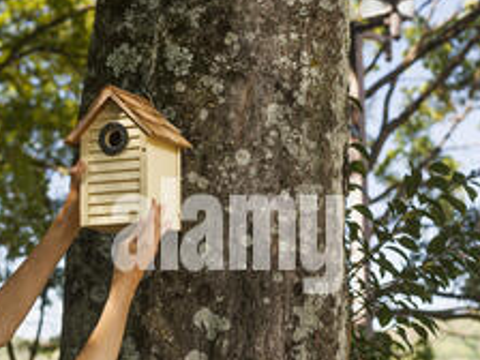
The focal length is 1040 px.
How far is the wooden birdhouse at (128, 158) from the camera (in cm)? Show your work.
Edge pixels: (112, 85), (112, 229)
Real span: about 30.3 cm
Span in pixels = 229 - 85 = 144 px
Distance = focal length * real span / span in pixels = 1040 * 30.3 / 144 = 218.8 cm
